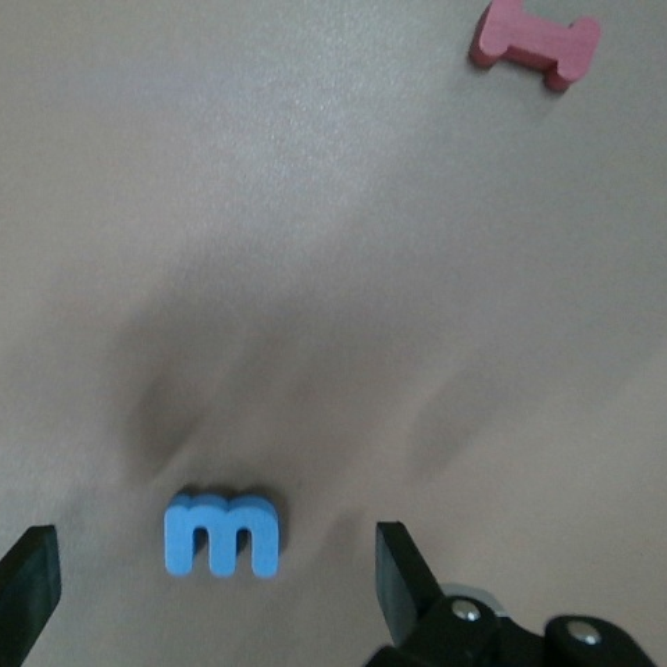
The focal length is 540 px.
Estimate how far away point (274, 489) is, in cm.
17.9
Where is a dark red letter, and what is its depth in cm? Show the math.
Position in the image: (537, 39)
Endpoints: (478, 24), (590, 60)
Apparent size = √((590 − 478)² + (60 − 24)²) = 118 px
Physical size ≈ 3.4 cm
Distance from the camera = focal length × physical size / apparent size = 540 × 3.4 / 118 = 15.6 cm
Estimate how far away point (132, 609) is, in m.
0.186
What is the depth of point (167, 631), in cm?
18.7
